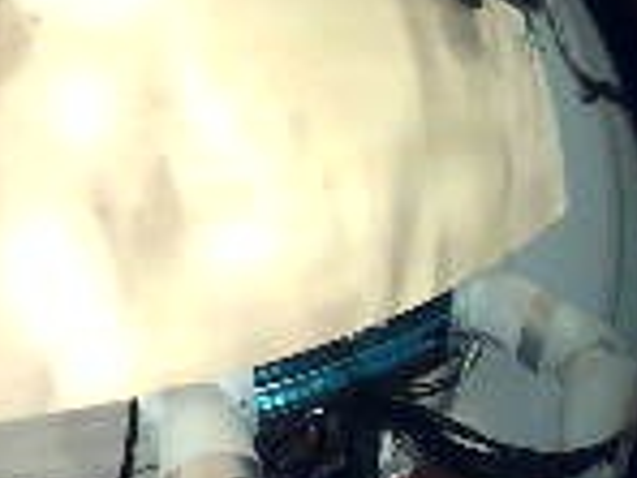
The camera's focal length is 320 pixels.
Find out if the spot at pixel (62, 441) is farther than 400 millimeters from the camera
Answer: yes
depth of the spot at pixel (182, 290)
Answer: 274 millimeters
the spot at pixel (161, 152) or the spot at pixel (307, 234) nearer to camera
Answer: the spot at pixel (161, 152)
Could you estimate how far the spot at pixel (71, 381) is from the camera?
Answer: 231 millimeters
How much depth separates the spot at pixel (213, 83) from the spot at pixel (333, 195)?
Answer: 74 millimeters
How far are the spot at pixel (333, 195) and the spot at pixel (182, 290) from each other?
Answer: 165 millimeters
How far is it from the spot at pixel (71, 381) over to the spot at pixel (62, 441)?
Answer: 1072 millimeters
